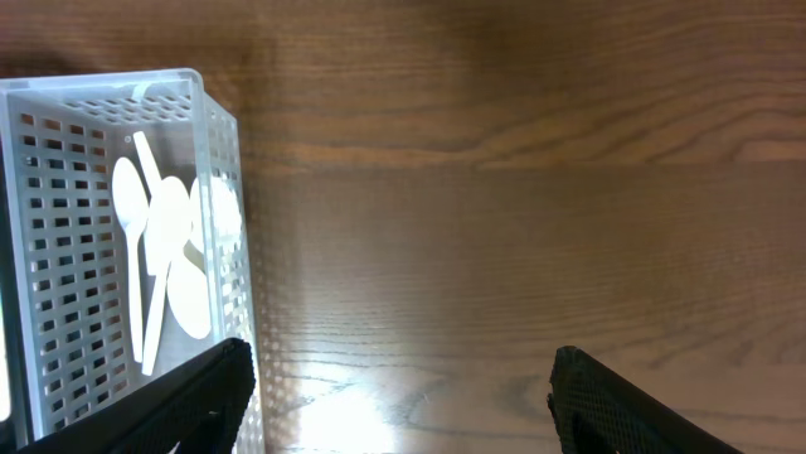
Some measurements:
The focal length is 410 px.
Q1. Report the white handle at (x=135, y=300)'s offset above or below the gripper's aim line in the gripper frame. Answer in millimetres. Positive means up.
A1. -124

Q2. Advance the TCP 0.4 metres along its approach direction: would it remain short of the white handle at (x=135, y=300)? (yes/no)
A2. no

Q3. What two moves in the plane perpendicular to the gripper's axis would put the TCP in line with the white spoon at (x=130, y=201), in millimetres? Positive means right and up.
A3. [-217, -46]

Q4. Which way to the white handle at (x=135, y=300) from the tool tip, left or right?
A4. left

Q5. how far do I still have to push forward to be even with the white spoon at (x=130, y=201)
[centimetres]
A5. 22.9

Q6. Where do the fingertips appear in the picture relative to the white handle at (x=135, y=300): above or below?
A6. below

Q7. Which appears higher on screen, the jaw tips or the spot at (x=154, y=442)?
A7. the jaw tips

